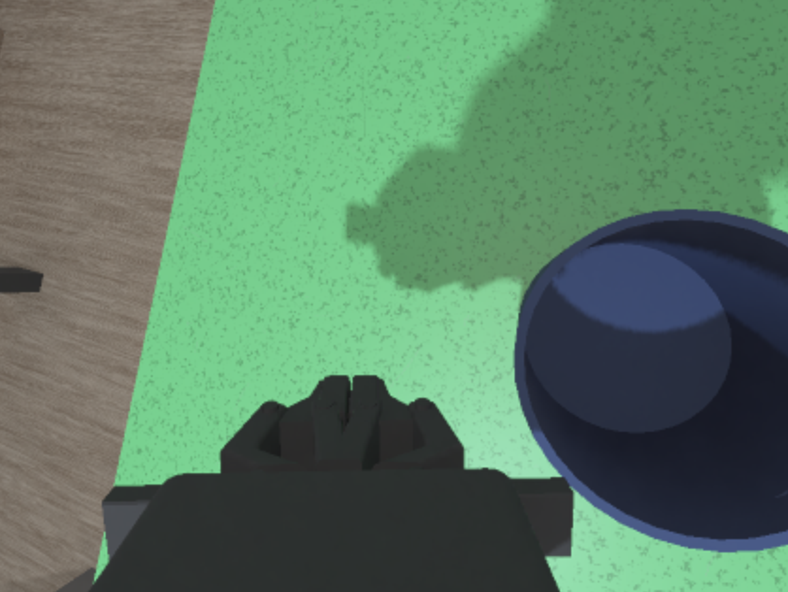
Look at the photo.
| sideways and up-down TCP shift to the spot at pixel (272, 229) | left 5.4 cm, up 4.2 cm |
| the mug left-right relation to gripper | right |
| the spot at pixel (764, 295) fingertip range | 14.5 cm |
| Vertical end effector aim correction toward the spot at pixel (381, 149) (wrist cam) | up |
